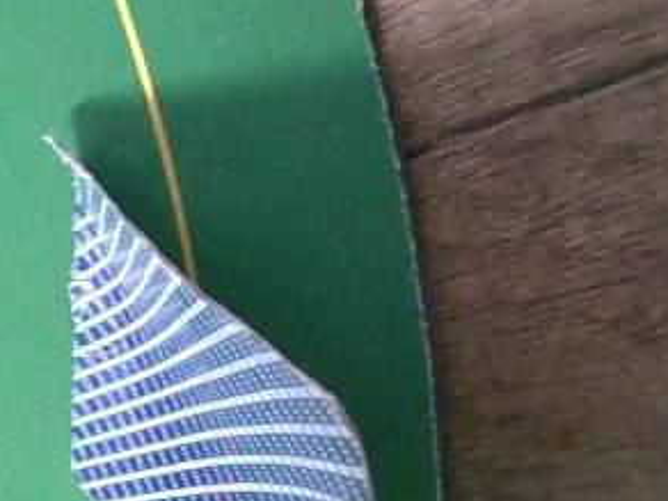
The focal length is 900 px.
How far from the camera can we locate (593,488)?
0.310ft

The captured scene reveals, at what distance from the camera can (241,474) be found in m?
0.108

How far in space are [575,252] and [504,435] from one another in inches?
0.91

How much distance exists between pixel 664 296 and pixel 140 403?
0.071 meters

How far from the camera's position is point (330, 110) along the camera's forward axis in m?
0.105

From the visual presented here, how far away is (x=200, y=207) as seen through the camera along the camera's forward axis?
0.120 meters

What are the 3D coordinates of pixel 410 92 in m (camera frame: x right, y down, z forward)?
(0.008, -0.017, 0.099)

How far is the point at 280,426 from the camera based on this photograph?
10.3cm

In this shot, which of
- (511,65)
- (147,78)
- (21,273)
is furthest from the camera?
(21,273)

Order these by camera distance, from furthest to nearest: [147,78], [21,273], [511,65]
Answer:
[21,273] → [147,78] → [511,65]

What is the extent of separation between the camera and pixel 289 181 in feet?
0.363

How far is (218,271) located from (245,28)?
3.2cm

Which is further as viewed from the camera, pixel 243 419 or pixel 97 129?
pixel 97 129

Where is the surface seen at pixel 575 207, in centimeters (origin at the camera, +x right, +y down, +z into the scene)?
(2.4, -0.4, 9.0)

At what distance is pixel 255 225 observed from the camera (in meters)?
0.115

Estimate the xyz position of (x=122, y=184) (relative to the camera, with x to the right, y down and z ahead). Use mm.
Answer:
(-30, -9, 129)

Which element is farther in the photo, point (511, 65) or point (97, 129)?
point (97, 129)

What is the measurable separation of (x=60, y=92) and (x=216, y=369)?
2.02 inches

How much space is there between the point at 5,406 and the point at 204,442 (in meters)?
0.063

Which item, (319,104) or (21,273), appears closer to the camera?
(319,104)

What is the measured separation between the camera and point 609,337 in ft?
0.297

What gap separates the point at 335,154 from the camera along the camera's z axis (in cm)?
10.6
